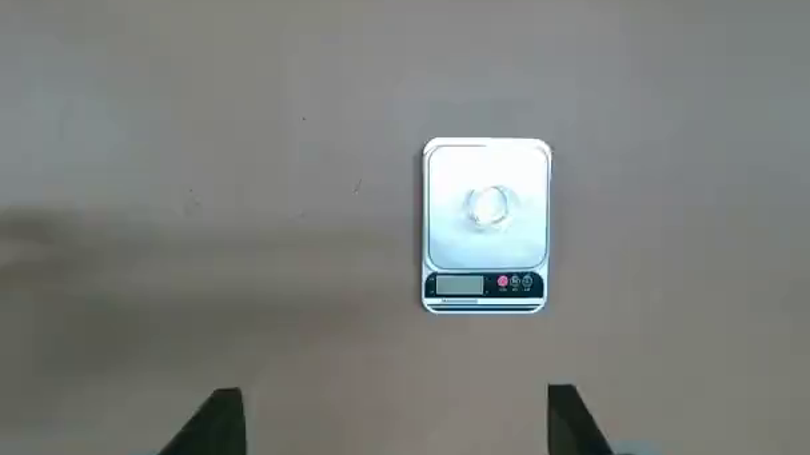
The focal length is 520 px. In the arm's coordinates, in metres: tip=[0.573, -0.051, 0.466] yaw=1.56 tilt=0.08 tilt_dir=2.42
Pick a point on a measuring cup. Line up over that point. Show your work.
Measuring cup: at (490, 206)
Going straight down, the gripper lands at: (403, 232)
Offset right in the picture: about 0.097 m
Offset up in the picture: about 0.031 m
Picture right, in the arm's axes = (cos(yaw), sin(yaw)) = (cos(1.56), sin(1.56)) = (0.011, 1.000)
Picture up, in the arm's axes = (-sin(yaw), cos(yaw)) = (-1.000, 0.011)
Move = offset right * picture right + offset up * picture up = 0.097 * (0.011, 1.000) + 0.031 * (-1.000, 0.011) = (-0.030, 0.097) m
Target = tip + move = (0.573, -0.051) + (-0.030, 0.097) = (0.543, 0.046) m
Distance to move = sqrt((-0.030)^2 + 0.097^2) = 0.102 m
Lined up before moving (within 0.02 m)? 0.102 >= 0.02, so no
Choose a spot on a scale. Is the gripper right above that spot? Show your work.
Scale: at (483, 284)
Going straight down, the gripper lands at: (403, 232)
Offset right in the picture: about 0.092 m
Offset up in the picture: about -0.061 m
Picture right, in the arm's axes = (cos(yaw), sin(yaw)) = (cos(1.56), sin(1.56)) = (0.011, 1.000)
Picture up, in the arm's axes = (-sin(yaw), cos(yaw)) = (-1.000, 0.011)
Move = offset right * picture right + offset up * picture up = 0.092 * (0.011, 1.000) + (-0.061) * (-1.000, 0.011) = (0.062, 0.091) m
Target = tip + move = (0.573, -0.051) + (0.062, 0.091) = (0.635, 0.040) m
Distance to move = sqrt(0.062^2 + 0.091^2) = 0.110 m
Lined up (within 0.02 m)? 0.110 >= 0.02, so no
